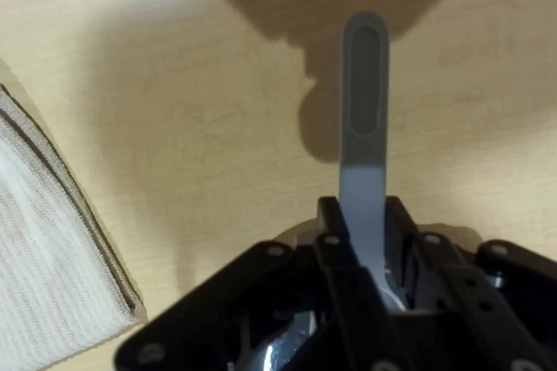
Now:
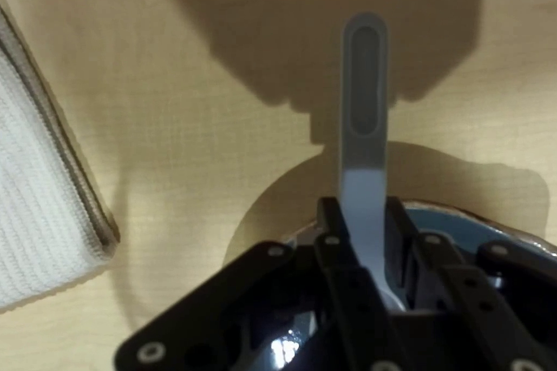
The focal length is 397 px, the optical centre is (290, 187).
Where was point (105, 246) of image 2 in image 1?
[132, 309]
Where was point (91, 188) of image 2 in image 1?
[119, 265]
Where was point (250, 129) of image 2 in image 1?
[238, 212]
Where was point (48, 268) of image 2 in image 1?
[91, 329]
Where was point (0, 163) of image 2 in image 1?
[53, 253]
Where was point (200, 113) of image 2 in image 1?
[198, 203]
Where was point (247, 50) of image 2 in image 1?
[230, 153]
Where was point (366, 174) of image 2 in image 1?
moved
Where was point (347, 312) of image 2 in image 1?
on the gripper
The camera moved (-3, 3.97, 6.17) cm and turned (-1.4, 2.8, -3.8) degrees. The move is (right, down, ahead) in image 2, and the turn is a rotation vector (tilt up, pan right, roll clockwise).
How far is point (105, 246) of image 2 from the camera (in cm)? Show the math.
In image 1: (132, 309)
Lens distortion: small
Without the rotation = (132, 309) rotated by (1.4, -2.8, 3.8) degrees = (103, 289)
Parallax in y = 289 - 246 = 43 px
Pixels from centre = 289 - 187 = 102 px
Depth = (focal length * move down - pixels from centre * move ahead) / parallax = (397 * 3.97 - 102 * 6.17) / 43 = (1576.09 - 629.34) / 43 = 946.75 / 43 = 22.0 cm
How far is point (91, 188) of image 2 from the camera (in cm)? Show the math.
In image 1: (119, 265)
Lens distortion: small
Without the rotation = (119, 265) rotated by (1.4, -2.8, 3.8) degrees = (92, 244)
Parallax in y = 244 - 188 = 56 px
Pixels from centre = 244 - 187 = 57 px
Depth = (focal length * move down - pixels from centre * move ahead) / parallax = (397 * 3.97 - 57 * 6.17) / 56 = (1576.09 - 351.69) / 56 = 1224.4 / 56 = 21.9 cm
